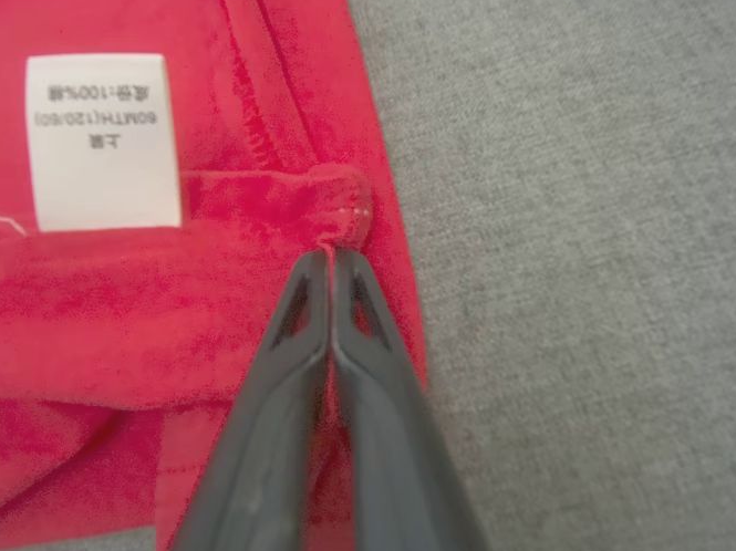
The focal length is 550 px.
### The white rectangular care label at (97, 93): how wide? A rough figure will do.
Something like 0.03 meters.

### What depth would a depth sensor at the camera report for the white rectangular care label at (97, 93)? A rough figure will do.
I'd say 0.10 meters.

